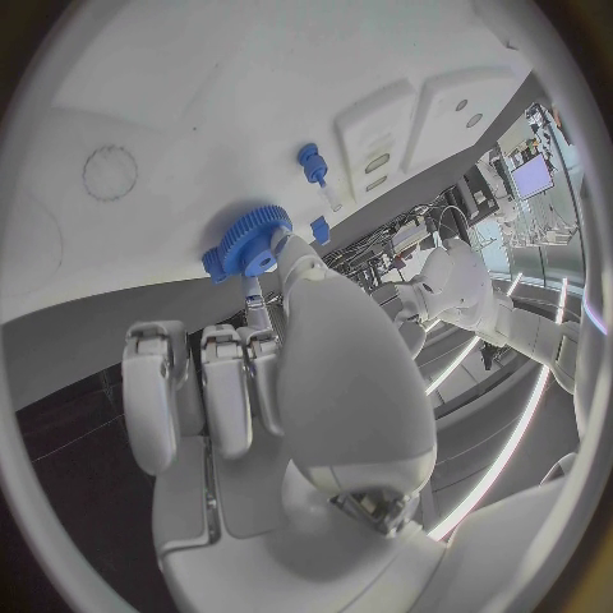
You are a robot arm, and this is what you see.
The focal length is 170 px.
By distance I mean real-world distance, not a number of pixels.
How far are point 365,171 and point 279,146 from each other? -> 3 inches.
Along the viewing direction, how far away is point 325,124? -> 3 inches.
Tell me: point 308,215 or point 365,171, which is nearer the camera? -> Point 365,171.
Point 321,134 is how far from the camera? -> 3 inches.
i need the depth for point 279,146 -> 3 inches.
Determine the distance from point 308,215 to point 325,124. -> 4 inches.
